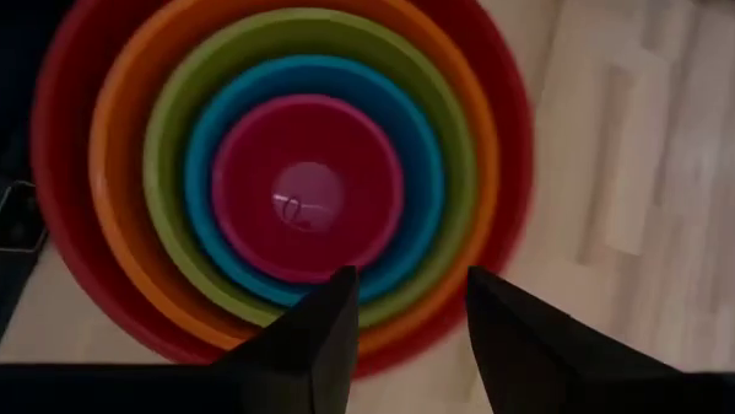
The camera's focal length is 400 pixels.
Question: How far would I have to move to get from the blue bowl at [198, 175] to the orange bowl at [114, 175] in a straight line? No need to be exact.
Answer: About 4 centimeters apart.

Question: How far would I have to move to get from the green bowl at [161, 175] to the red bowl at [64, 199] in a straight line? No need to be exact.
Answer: About 4 centimeters apart.

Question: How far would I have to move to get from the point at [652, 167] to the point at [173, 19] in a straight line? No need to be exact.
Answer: About 42 centimeters apart.

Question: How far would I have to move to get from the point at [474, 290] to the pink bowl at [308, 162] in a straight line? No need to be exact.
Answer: About 19 centimeters apart.

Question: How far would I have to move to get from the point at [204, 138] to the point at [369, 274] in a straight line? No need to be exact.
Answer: About 12 centimeters apart.

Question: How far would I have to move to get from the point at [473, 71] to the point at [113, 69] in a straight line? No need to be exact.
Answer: About 20 centimeters apart.

